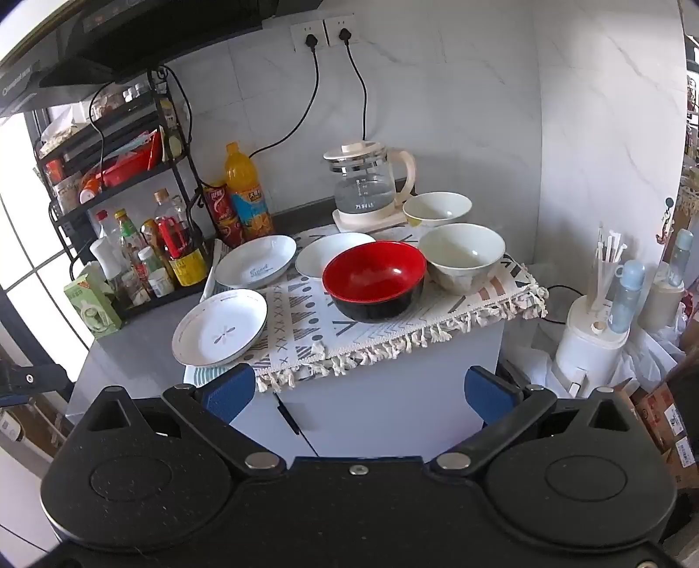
- What is the depth value of the red bowl near (375, 280) in millimeters? Roughly is fine. Digits only.
= 566
- Please report the distance between the lens and point (194, 349). Give it in millimeters. Roughly is fine. Digits only.
= 533
- Could you figure out which of point (205, 232) and point (377, 44) is farther away?
= point (205, 232)
- From where this photo was taken, how far away is point (109, 348) in millimeters? Roughly is fine. Digits only.
= 601
- Taking depth into account, what's the distance between the red bowl near (375, 280) and point (617, 291) in millimeters? Roughly is fine. Digits only.
= 630
- Give the depth of point (617, 291) relative to the camera. Give it in millimeters. Roughly is fine. Digits only.
= 634
